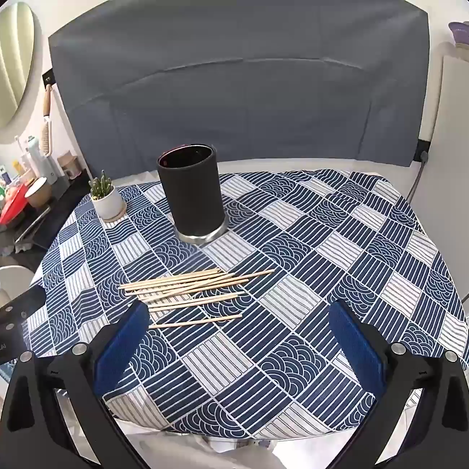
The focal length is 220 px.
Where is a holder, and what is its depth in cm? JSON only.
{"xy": [193, 195], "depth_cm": 36.5}
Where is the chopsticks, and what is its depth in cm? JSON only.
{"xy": [189, 292], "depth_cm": 35.6}
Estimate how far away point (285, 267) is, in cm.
37.7
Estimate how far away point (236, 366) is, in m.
0.267
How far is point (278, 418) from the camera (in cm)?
20.9
